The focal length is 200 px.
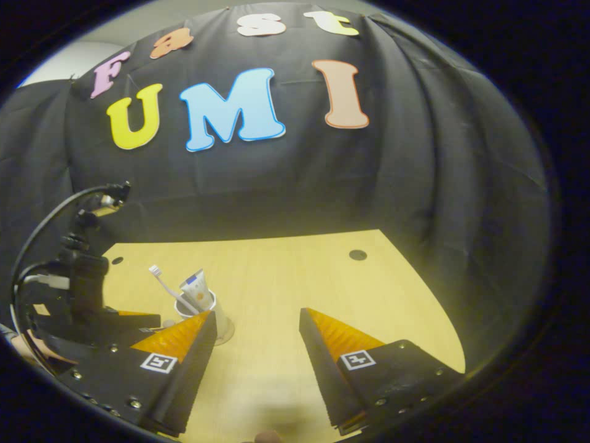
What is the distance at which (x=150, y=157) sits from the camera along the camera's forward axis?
612 millimetres

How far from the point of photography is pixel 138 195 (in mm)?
665

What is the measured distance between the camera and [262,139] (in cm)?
60.2

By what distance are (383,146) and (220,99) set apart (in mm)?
593

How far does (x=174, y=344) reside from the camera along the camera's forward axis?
0.077 meters

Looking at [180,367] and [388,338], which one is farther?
[388,338]

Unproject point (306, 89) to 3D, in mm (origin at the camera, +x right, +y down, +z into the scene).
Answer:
(68, -503, 532)

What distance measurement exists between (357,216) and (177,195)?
2.317 feet

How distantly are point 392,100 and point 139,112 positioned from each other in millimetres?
1013

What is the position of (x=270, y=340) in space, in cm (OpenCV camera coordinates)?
(-3.4, 24.9, 30.4)

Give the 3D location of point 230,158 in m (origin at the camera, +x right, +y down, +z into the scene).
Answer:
(-0.215, -0.250, 0.628)

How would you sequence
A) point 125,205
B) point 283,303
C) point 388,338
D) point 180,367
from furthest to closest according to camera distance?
point 125,205 → point 283,303 → point 388,338 → point 180,367

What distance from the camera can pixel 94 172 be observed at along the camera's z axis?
1.882ft

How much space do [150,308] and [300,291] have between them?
372mm

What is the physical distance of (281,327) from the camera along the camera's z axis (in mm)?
338

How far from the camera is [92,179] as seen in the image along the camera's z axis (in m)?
0.583

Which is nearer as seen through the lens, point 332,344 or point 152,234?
point 332,344

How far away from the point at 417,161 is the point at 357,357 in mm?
758

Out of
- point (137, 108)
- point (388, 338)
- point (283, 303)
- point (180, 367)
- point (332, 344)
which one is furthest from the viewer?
point (137, 108)

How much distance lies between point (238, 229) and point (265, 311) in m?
0.431

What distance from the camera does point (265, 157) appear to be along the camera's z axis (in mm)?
626

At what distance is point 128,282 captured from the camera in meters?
0.427
